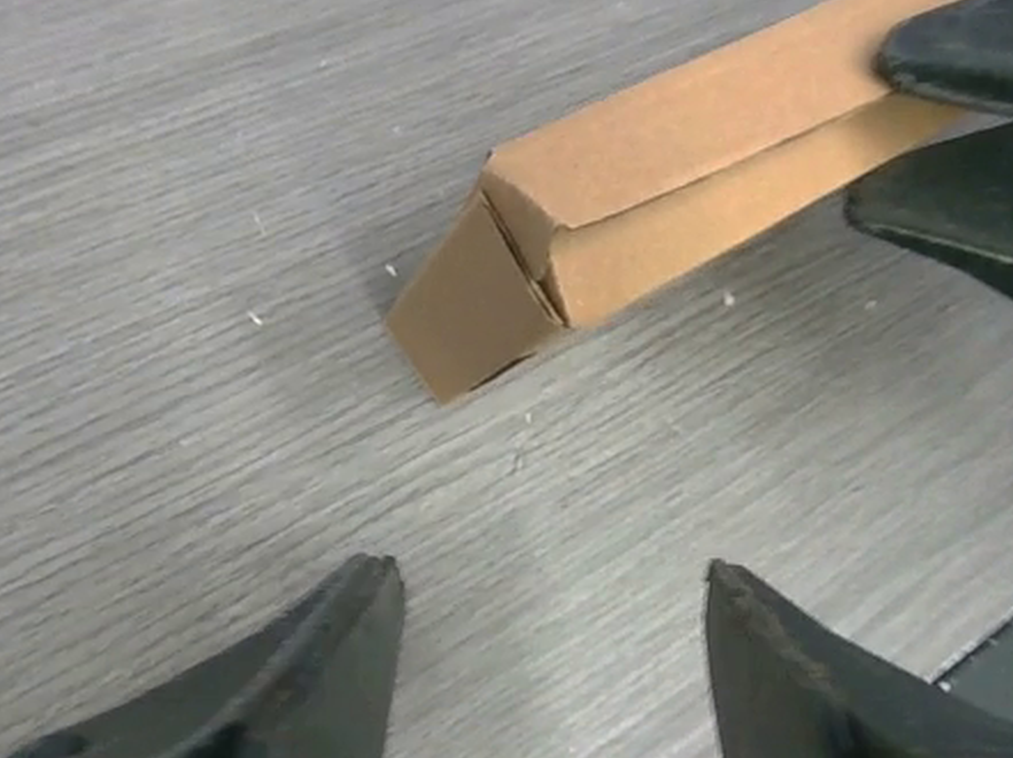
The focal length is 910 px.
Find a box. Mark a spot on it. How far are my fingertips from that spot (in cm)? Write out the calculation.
Where the fingertips would meet: pixel (551, 584), depth: about 14.9 cm
Box: pixel (593, 210), depth: about 14.1 cm
Forward = object depth - fingertip depth = 14.1 - 14.9 = -0.8 cm
Right of the fingertips: about 0.7 cm
Down from the fingertips: about -5.9 cm
Straight-line distance = sqrt(forward^2 + right^2 + down^2) = sqrt((-0.8)^2 + 0.7^2 + (-5.9)^2) = 6.0 cm
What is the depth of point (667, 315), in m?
0.25
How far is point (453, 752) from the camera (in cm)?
21.5
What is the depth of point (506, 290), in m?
0.16
